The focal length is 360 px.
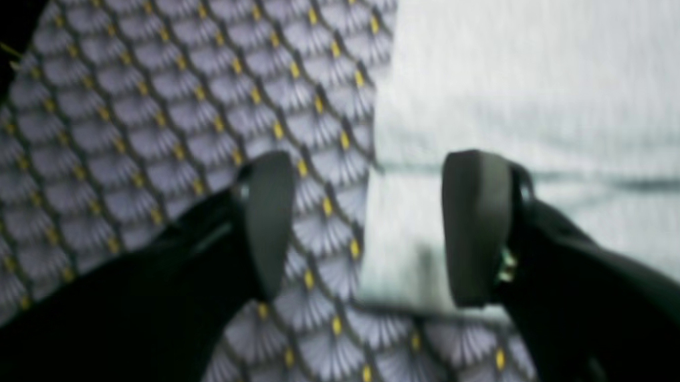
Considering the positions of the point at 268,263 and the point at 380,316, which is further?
the point at 380,316

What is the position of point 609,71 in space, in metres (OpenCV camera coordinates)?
(0.140, -0.062, 0.177)

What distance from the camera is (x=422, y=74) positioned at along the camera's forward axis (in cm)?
20.1

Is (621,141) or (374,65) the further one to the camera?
(374,65)

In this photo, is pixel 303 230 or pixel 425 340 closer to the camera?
pixel 425 340

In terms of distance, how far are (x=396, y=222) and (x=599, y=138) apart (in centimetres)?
10.9

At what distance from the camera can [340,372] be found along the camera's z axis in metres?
0.171

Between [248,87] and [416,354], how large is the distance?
17.3 centimetres

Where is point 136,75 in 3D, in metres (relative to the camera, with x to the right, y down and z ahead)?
(-0.126, -0.072, 0.240)

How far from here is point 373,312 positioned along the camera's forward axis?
6.87 inches

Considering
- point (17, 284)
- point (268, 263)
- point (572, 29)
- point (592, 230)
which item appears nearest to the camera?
point (268, 263)

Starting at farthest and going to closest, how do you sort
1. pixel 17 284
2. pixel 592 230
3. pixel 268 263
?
1. pixel 17 284
2. pixel 592 230
3. pixel 268 263

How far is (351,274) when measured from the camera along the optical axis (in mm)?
182

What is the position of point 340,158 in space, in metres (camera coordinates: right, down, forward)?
(0.001, -0.017, 0.199)

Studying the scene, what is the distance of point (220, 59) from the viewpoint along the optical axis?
230mm

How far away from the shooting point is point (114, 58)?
0.247 metres

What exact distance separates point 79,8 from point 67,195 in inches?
5.26

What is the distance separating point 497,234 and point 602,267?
0.93 inches

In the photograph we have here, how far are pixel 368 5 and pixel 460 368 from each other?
0.677ft

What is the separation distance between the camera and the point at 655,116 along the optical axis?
0.546 feet

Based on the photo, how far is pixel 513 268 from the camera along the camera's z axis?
0.081m

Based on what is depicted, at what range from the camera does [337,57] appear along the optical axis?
215mm

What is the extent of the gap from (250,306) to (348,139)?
101 millimetres
